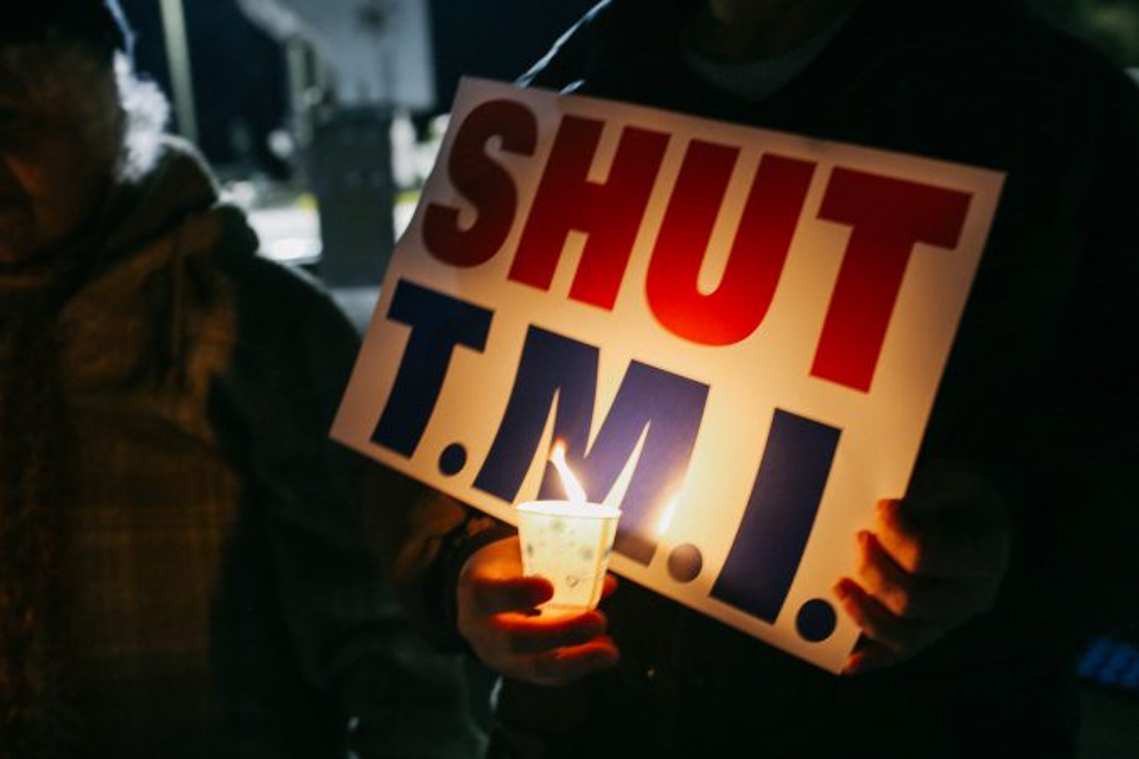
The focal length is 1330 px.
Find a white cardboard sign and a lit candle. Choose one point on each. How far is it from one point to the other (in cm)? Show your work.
White cardboard sign: at (672, 338), depth ≈ 100.4 cm
Lit candle: at (567, 542), depth ≈ 93.0 cm
Difference across the image ≈ 16.5 cm
Depth difference = 100.4 − 93.0 = 7.4 cm
Distance = √(difference across the image² + depth difference²) = √(16.5² + 7.4²) = 18.1 cm
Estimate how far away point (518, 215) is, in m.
1.088
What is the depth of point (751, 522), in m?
0.961
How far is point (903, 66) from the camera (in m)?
1.000
